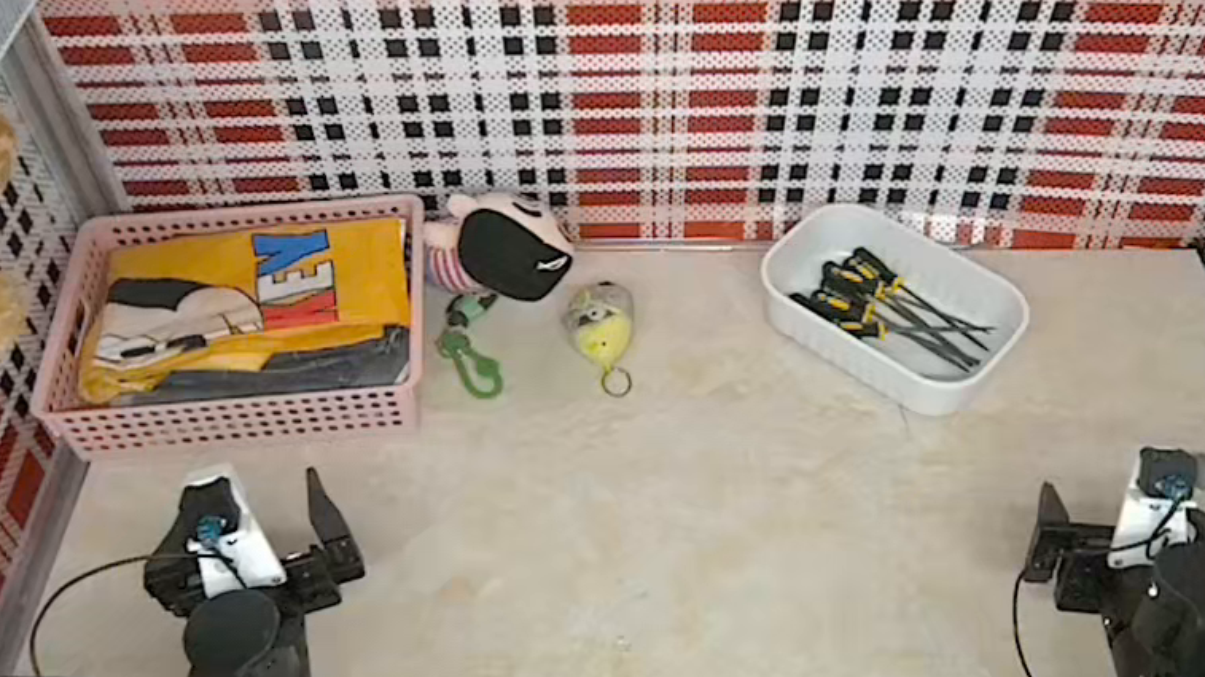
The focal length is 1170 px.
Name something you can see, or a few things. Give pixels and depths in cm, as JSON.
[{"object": "white plastic storage box", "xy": [924, 320], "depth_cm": 117.9}, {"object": "yellow round keychain toy", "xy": [599, 314], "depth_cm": 112.5}, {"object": "pink black plush toy", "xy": [483, 244], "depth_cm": 109.5}, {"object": "green carabiner clip", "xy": [484, 376], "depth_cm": 113.6}]
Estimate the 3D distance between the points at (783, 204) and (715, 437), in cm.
30.8
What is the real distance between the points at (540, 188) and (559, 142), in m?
0.07
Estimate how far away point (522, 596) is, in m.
0.98
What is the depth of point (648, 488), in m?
1.05
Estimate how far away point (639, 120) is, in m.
1.18
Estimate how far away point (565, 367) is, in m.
1.14
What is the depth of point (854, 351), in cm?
109.2
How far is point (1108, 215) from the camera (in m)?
1.25
